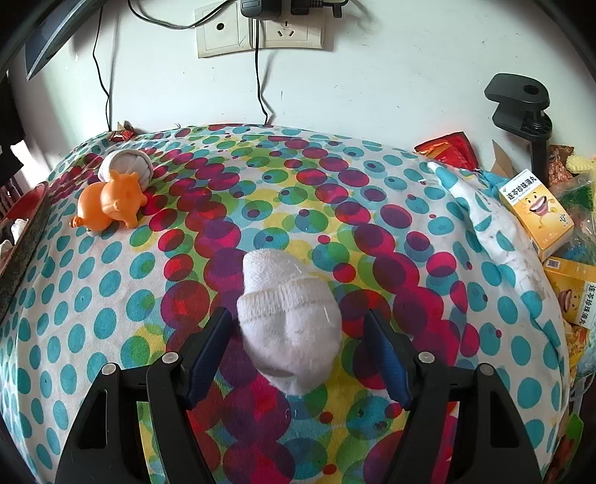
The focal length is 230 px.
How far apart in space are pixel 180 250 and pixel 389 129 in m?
0.274

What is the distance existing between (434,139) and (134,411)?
35.9cm

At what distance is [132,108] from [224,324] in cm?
45.4

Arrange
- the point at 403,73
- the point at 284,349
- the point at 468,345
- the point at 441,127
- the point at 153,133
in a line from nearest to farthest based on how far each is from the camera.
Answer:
the point at 284,349 → the point at 468,345 → the point at 403,73 → the point at 441,127 → the point at 153,133

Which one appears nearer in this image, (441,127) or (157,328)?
(157,328)

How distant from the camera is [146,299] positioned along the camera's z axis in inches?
5.07

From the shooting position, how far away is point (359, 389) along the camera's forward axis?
99mm

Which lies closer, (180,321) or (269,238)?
(180,321)

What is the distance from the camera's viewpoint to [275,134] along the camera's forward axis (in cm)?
26.6

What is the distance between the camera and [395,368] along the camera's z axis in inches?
2.79

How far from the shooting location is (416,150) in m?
0.255

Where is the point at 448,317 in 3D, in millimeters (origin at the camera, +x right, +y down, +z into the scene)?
(94, 40, 116)

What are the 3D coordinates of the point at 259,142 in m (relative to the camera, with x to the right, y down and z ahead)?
(-0.046, -0.135, 0.255)

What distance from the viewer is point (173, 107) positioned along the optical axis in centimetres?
28.1

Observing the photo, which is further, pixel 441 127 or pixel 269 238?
pixel 441 127

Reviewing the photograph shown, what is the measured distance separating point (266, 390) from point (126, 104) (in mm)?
506

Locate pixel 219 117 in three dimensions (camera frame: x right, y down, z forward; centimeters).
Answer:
(-11.7, -20.5, 28.9)

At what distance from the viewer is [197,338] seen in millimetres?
84

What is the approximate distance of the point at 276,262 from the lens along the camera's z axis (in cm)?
11.0

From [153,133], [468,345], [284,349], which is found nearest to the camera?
[284,349]

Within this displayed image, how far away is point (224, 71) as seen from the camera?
0.228m

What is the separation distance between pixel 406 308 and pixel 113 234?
0.818ft

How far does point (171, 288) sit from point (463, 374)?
166 mm
